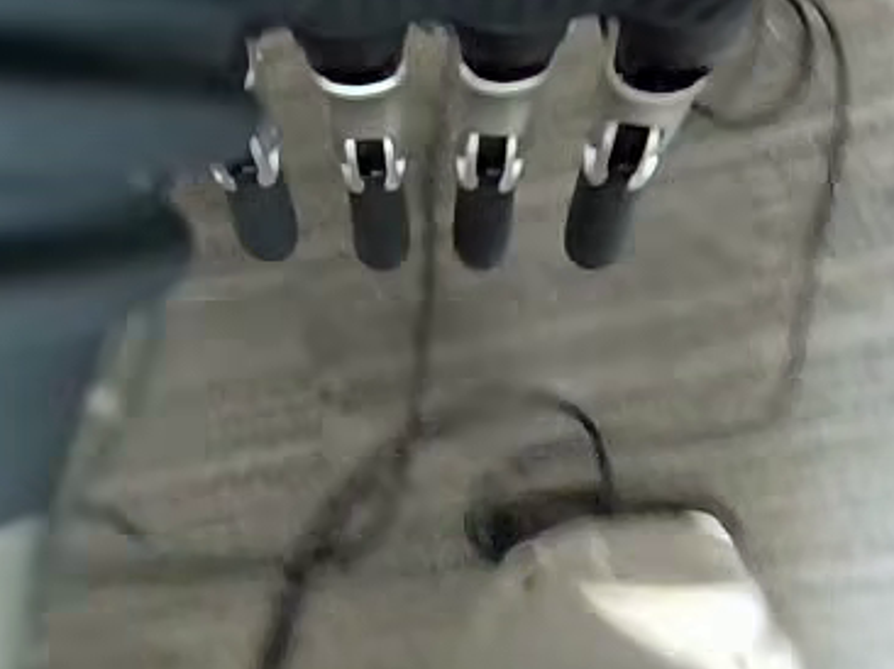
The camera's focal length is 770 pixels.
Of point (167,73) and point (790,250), point (790,250) is lower.
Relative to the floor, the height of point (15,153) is 55.5 cm.
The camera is 60.0 cm above the floor.
